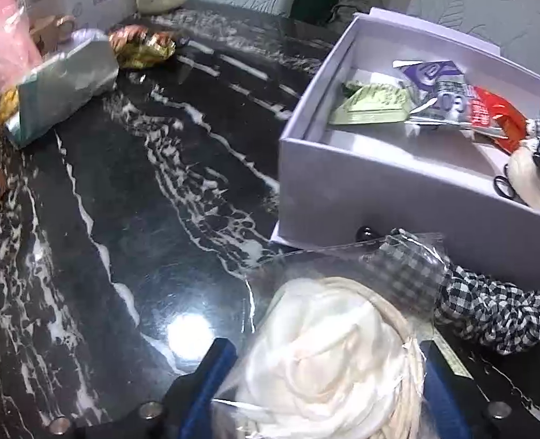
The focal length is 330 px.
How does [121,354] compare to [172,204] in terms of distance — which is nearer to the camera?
[121,354]

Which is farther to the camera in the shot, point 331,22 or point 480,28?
point 331,22

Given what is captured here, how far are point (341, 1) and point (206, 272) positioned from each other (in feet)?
6.927

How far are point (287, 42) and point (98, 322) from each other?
1.110ft

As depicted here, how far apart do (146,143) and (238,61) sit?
146 mm

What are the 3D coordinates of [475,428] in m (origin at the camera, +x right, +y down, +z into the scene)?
(0.048, 0.049, 0.055)

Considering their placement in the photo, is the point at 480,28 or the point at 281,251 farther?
the point at 480,28

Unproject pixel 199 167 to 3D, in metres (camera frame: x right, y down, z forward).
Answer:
(-0.043, -0.032, 0.195)

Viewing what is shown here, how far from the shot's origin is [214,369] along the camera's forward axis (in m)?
0.093

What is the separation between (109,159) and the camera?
206 mm

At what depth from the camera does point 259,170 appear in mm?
192

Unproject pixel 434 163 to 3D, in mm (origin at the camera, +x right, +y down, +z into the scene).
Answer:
(104, -39, 192)

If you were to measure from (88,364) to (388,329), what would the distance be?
126 millimetres

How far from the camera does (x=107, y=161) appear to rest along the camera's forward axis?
0.670ft

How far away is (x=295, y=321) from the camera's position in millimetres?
102

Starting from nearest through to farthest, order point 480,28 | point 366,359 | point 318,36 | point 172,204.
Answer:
point 366,359 → point 172,204 → point 318,36 → point 480,28

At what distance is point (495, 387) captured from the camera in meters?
0.105

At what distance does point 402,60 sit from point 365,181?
0.217 m

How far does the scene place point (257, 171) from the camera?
192 millimetres

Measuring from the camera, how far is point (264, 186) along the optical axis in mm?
183

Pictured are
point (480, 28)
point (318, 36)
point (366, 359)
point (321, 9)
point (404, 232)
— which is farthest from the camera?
point (321, 9)

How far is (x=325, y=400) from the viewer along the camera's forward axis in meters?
0.086

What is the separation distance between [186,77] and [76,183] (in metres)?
0.145
